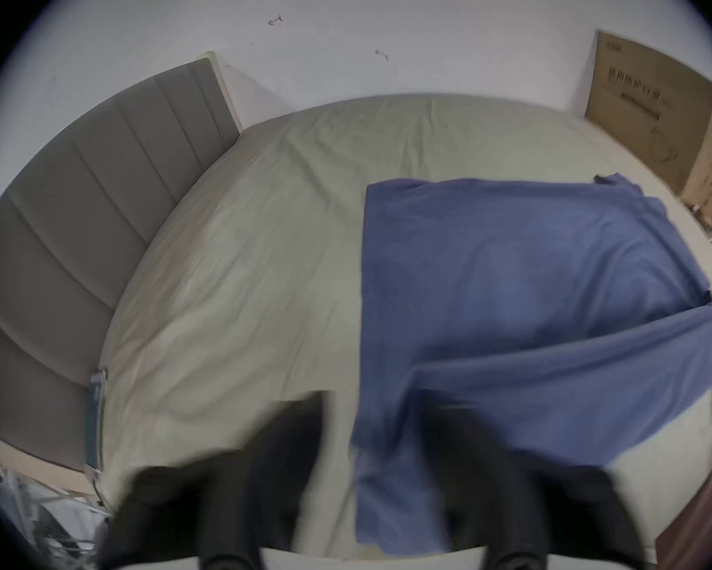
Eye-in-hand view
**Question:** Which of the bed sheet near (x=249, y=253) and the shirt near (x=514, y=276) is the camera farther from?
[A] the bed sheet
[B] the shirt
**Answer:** A

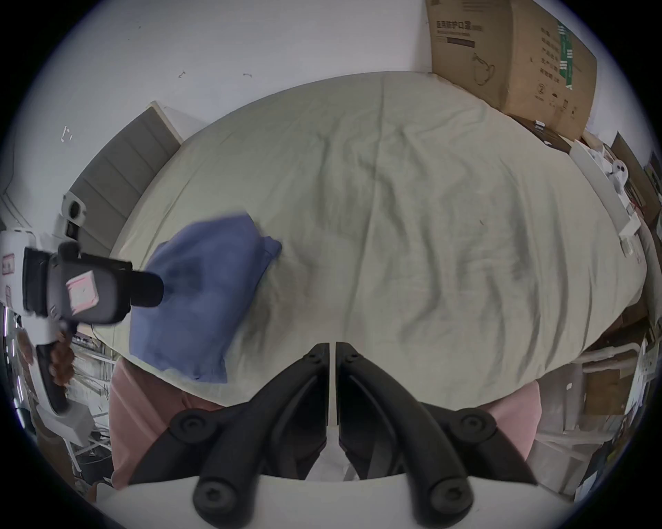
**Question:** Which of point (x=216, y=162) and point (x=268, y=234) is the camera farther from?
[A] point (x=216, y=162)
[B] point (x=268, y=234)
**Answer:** A

